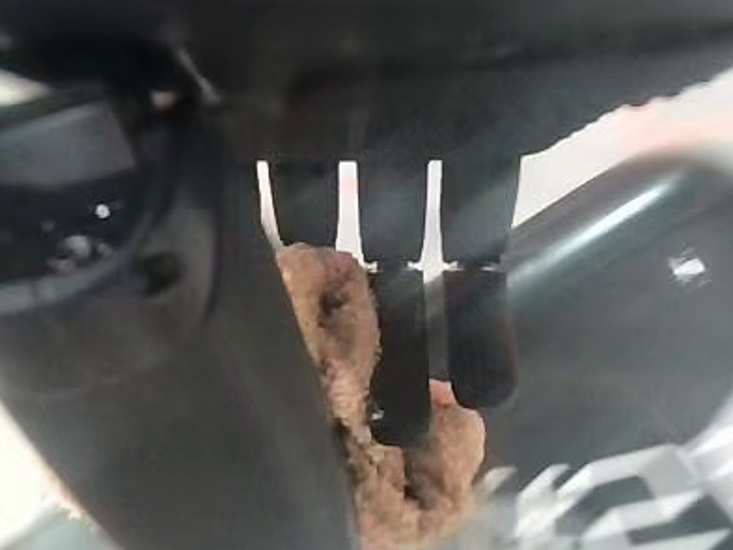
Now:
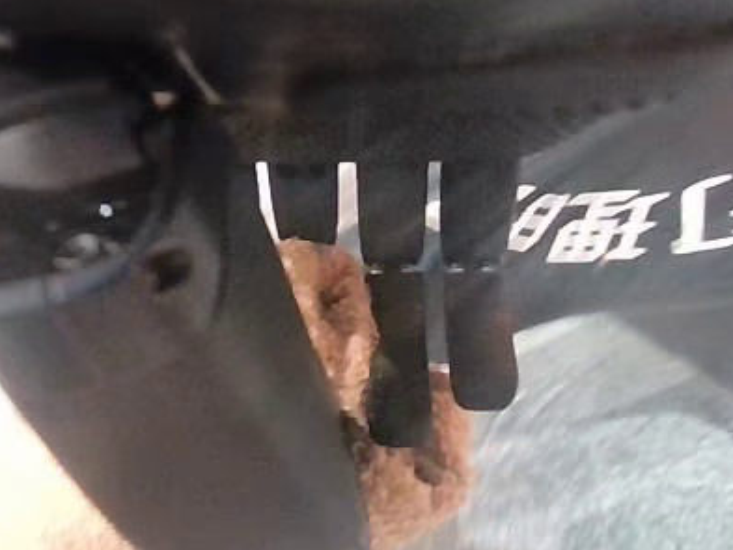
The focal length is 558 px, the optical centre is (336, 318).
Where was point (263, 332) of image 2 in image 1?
on the gripper
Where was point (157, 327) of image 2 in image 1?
on the gripper
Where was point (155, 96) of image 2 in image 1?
on the gripper
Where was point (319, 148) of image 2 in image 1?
on the gripper
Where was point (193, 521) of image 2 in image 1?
on the gripper
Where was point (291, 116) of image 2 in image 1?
on the gripper
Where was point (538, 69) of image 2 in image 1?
on the gripper
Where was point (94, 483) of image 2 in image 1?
on the gripper
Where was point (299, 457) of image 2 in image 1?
on the gripper
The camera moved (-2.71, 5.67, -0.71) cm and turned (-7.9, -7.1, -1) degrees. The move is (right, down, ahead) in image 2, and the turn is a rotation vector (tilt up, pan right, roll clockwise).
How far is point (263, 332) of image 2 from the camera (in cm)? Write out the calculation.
Same point in image 1: it moves with the camera, so can't triangulate
Depth ~ 6.3 cm
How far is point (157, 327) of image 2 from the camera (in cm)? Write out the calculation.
Same point in image 1: it moves with the camera, so can't triangulate
Depth ~ 5.4 cm
